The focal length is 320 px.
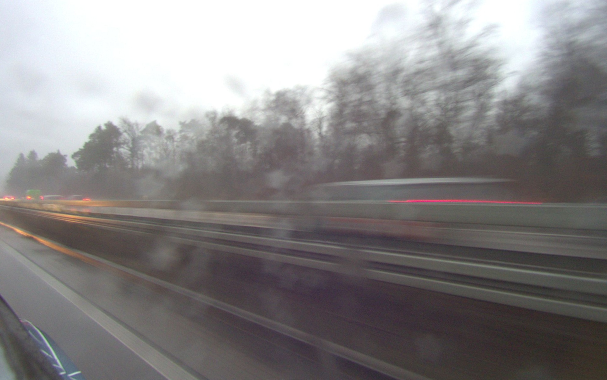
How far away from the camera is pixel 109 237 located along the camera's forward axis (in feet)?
34.3

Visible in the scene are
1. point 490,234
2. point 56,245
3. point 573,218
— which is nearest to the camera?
point 573,218

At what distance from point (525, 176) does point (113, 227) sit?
31.0 ft

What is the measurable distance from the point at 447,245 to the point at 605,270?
1290 millimetres

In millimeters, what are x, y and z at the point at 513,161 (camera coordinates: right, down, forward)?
(3768, -458, 5530)

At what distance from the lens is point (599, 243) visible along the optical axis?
98.1 inches

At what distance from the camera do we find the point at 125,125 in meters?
76.1

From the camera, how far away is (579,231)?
2.46m

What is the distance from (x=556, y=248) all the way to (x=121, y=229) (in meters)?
8.58

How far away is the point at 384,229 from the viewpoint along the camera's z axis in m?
3.49

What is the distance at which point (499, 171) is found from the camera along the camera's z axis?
5608 millimetres

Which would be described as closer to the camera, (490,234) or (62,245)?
(490,234)

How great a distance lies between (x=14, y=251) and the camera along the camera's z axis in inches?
352

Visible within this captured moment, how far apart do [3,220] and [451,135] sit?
39017 millimetres

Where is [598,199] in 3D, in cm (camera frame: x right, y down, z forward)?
(233, 8, 245)

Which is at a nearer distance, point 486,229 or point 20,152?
point 486,229

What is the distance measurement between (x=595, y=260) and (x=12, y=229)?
1970 centimetres

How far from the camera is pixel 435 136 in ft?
92.9

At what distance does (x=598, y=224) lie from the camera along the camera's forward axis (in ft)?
7.79

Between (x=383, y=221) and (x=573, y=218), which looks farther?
(x=383, y=221)

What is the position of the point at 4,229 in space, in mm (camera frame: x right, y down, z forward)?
(-14561, 1962, 15595)

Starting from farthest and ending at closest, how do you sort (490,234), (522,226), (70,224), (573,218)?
(70,224) > (490,234) > (522,226) > (573,218)

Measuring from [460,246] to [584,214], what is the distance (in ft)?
4.17
